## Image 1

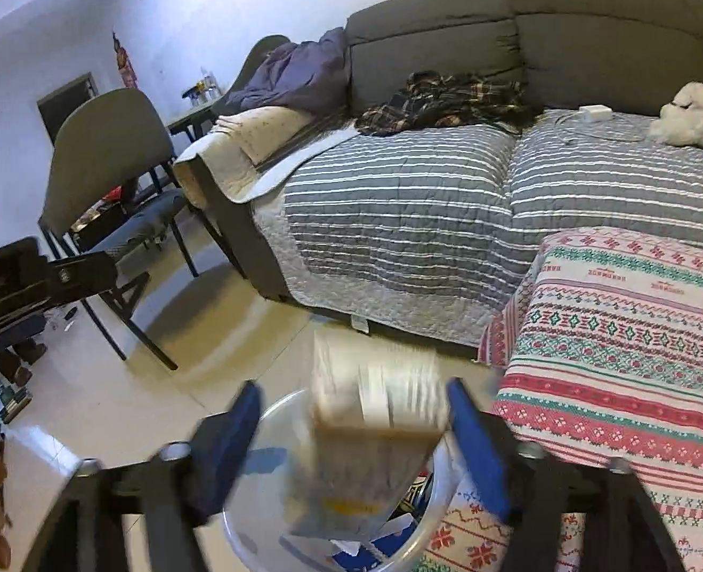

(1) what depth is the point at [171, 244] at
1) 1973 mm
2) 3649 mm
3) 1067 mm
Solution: 1
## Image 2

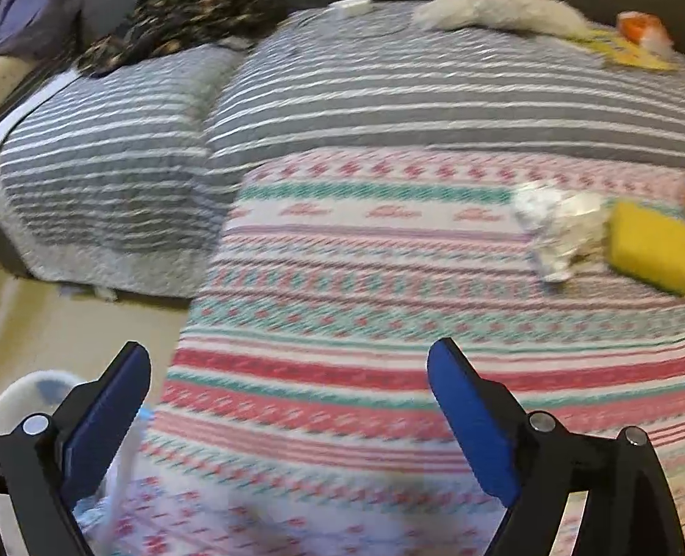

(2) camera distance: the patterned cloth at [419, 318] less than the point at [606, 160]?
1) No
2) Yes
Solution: 2
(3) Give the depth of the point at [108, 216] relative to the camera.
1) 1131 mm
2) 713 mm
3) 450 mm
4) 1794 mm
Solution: 3
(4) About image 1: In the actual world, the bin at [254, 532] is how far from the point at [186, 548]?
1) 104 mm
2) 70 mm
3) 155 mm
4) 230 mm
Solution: 4
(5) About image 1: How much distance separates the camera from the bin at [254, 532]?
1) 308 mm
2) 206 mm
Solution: 2
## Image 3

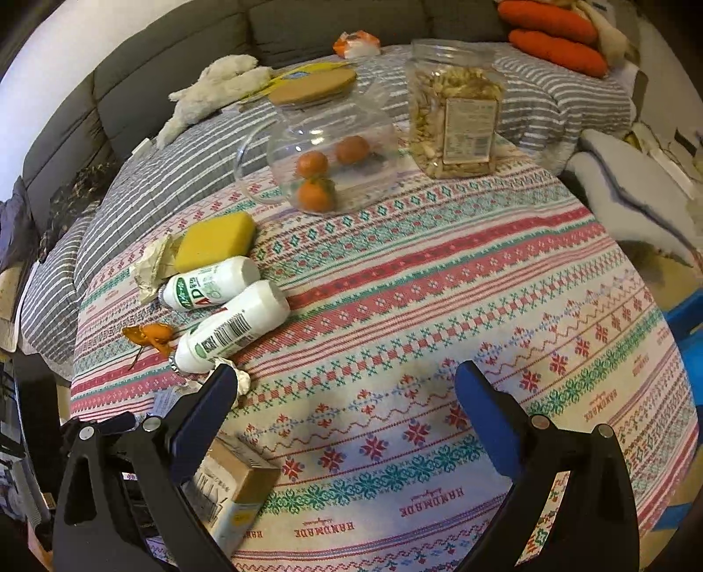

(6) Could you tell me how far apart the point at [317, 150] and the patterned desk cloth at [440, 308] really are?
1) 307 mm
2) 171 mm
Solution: 2
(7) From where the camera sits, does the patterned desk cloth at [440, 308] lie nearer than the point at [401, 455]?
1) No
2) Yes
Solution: 1
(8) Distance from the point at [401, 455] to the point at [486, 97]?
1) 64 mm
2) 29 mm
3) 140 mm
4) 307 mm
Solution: 4
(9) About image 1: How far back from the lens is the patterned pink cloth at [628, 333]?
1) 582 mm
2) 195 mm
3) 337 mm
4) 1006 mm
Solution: 2
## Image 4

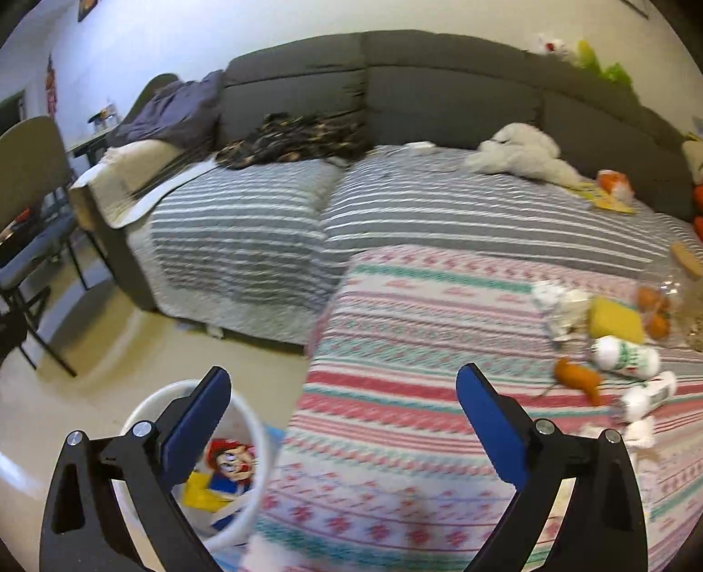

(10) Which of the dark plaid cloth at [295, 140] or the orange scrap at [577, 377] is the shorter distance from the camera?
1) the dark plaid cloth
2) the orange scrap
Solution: 2
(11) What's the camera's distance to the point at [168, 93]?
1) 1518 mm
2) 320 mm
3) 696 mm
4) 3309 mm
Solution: 3
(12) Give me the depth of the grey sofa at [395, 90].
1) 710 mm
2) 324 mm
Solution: 1
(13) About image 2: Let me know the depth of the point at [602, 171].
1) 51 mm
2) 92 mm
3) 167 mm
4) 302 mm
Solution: 4
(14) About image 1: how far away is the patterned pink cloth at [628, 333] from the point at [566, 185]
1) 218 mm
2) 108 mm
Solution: 1
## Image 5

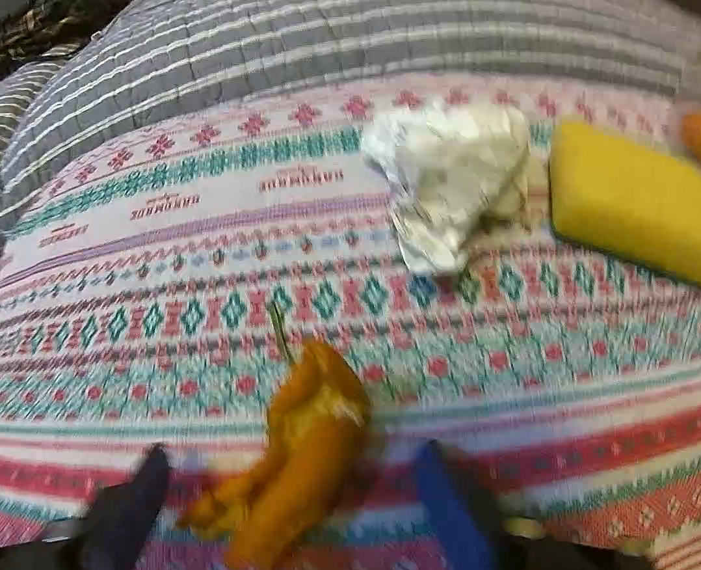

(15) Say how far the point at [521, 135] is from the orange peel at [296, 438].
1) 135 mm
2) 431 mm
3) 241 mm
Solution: 1
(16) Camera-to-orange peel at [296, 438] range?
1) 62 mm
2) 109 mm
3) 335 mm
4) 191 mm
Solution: 2
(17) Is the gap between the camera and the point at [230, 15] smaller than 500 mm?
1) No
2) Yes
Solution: 2
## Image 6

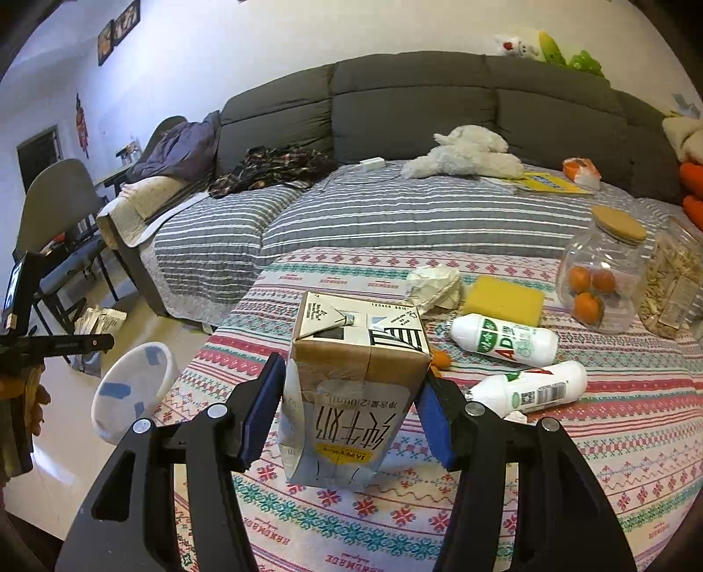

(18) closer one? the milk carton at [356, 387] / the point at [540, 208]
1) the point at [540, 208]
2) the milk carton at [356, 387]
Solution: 2
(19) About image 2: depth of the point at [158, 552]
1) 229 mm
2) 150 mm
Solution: 2
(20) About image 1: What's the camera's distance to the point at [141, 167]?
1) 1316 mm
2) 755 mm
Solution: 2
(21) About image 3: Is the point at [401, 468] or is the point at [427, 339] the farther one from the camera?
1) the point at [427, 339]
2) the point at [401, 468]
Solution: 1
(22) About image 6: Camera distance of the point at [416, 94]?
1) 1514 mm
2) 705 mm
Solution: 2
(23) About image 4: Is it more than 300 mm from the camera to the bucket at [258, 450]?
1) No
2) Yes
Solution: 1
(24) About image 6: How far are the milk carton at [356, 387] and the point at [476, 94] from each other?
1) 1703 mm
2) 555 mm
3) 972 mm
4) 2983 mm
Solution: 3
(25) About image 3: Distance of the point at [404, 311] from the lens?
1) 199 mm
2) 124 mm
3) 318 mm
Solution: 1
